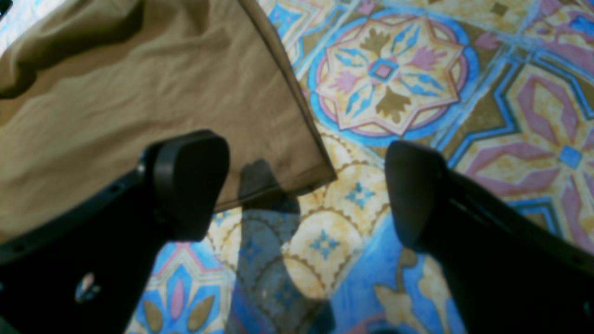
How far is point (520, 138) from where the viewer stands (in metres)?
0.103

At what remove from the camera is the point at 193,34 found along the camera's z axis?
0.615 feet

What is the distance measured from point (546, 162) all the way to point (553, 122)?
0.70 inches

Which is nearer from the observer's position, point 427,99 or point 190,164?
point 190,164

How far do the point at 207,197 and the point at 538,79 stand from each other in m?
0.144

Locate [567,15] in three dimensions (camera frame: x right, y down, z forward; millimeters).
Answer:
(122, -68, 111)

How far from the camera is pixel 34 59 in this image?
21.5 cm

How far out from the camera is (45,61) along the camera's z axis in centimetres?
21.8

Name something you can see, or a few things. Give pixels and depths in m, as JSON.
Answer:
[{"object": "t-shirt", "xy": [139, 101], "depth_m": 0.150}, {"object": "table", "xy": [395, 70], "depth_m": 0.129}]

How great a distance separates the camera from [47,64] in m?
0.218

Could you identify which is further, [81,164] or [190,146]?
[81,164]

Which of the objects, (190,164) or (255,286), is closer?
(190,164)

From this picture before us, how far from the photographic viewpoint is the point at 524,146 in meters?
0.101

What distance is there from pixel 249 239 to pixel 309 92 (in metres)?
0.085

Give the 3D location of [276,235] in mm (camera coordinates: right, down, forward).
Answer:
(-10, 33, 123)

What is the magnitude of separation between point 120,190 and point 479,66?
0.491ft

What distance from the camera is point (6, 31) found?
32.8cm

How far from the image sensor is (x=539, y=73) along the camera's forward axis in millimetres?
108
